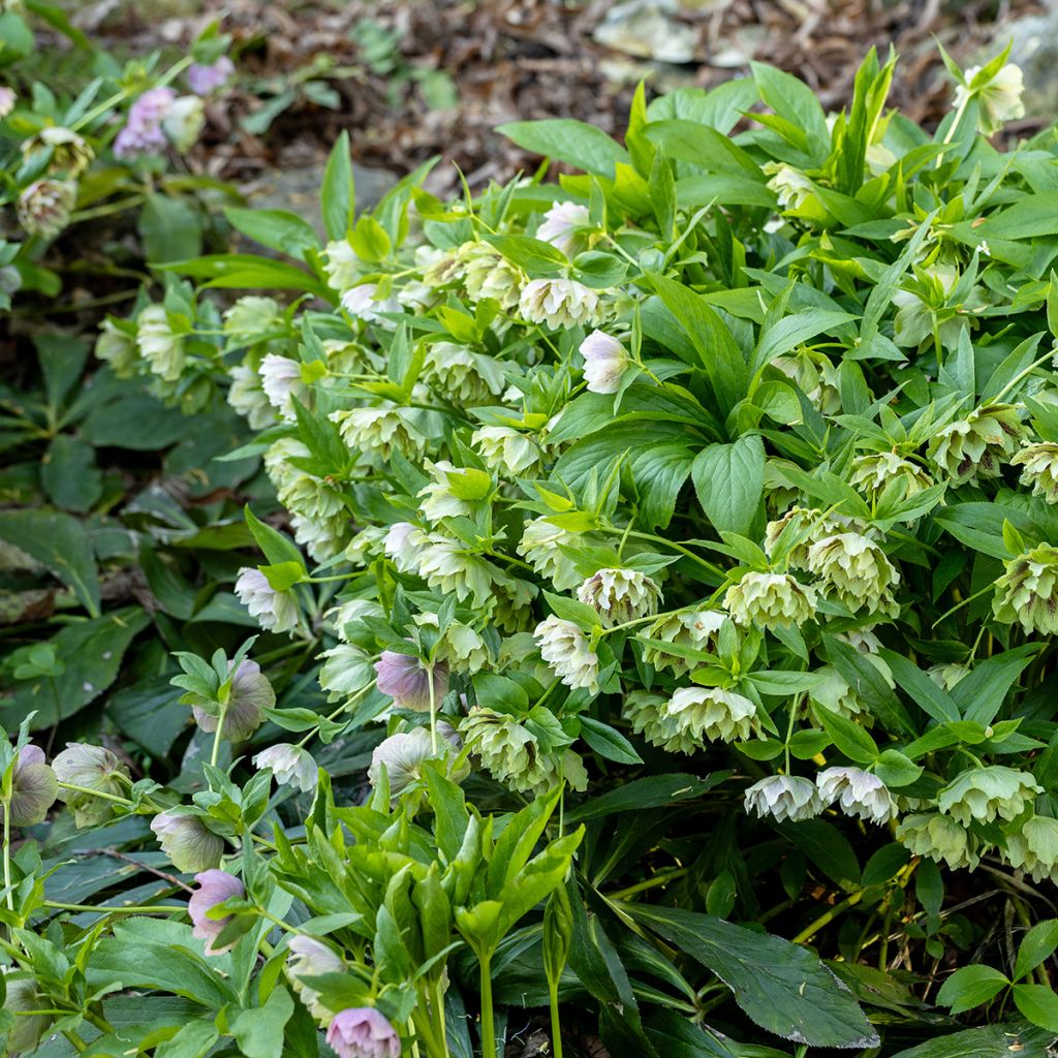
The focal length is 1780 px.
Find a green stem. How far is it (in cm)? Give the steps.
Location: (118, 910)
Opposite edges: (44, 906), (185, 911)
Span in pixels = √((185 − 44)² + (911 − 906)²) = 141 px
Actual span ≈ 9.5 cm
Depth = focal length × actual span ÷ span in pixels = 1780 × 9.5 ÷ 141 = 119.9 cm
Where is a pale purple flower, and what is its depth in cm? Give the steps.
Location: (208, 902)
Opposite edges: (206, 953), (218, 871)
Span in pixels = √((218 − 206)² + (953 − 871)²) = 83 px
Actual span ≈ 5.2 cm
Depth = focal length × actual span ÷ span in pixels = 1780 × 5.2 ÷ 83 = 111.5 cm
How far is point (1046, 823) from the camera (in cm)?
120.0
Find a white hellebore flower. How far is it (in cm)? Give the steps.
Location: (559, 303)
Opposite edges: (519, 300), (598, 307)
Span in pixels = √((598 − 519)² + (307 − 300)²) = 79 px
Actual span ≈ 5.7 cm
Depth = focal length × actual span ÷ span in pixels = 1780 × 5.7 ÷ 79 = 128.4 cm
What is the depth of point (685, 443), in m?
1.279
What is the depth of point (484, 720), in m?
1.202
